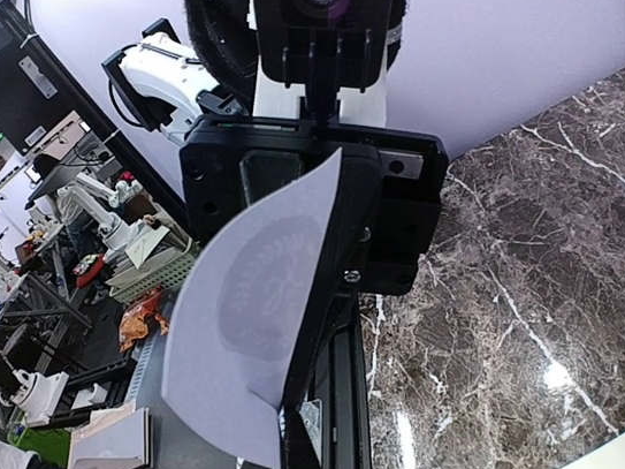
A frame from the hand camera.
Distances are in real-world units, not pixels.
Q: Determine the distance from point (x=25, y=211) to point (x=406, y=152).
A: 4.137 meters
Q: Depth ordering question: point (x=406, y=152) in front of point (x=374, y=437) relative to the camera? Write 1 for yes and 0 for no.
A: 1
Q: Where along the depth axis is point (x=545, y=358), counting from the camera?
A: 0.333 meters
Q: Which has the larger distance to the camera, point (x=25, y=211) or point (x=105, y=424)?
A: point (x=25, y=211)
